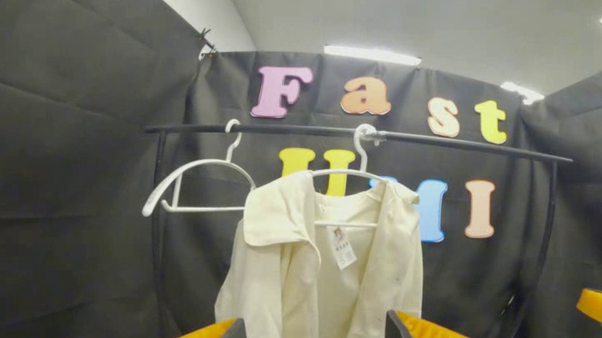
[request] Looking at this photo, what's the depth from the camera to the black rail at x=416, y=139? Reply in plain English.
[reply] Close to 45.0 centimetres.
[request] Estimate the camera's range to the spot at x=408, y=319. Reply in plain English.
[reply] 12.7 centimetres from the camera.
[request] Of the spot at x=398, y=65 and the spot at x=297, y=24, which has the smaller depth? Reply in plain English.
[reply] It's the spot at x=398, y=65.
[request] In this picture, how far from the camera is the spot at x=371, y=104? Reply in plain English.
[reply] It's 128.6 centimetres away.
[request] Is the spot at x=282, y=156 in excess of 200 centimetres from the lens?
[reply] No
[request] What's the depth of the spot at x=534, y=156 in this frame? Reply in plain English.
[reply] I'd estimate 40.6 centimetres.
